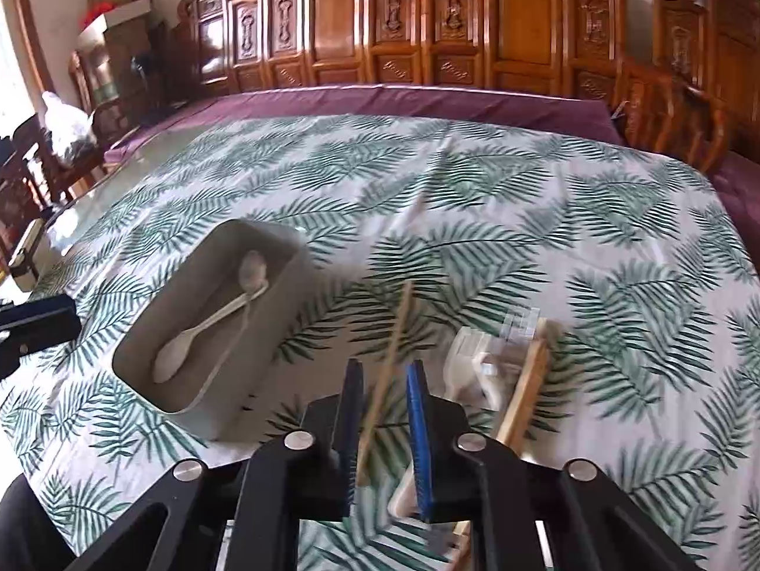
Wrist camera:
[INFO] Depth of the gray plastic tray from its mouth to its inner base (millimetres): 52
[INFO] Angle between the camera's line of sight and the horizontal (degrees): 47
